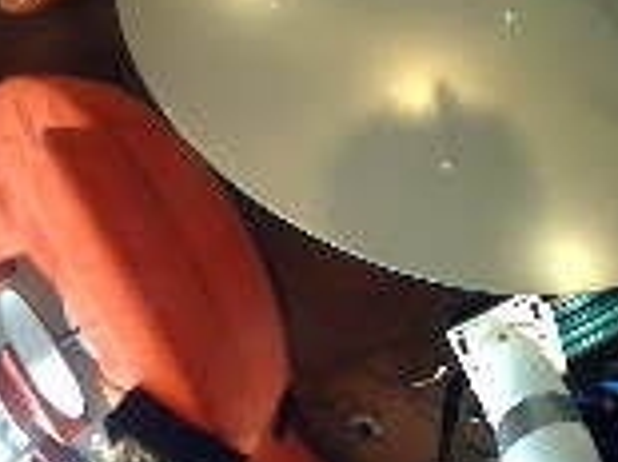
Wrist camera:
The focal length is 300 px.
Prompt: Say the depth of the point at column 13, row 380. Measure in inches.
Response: 63.4 inches

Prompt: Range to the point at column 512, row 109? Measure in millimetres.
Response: 228 millimetres

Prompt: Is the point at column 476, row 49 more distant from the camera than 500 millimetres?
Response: no

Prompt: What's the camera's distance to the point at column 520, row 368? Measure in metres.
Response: 0.263 metres

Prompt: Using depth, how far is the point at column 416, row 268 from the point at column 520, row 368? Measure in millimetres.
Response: 165 millimetres

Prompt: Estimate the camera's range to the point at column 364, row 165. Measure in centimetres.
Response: 27.7 centimetres

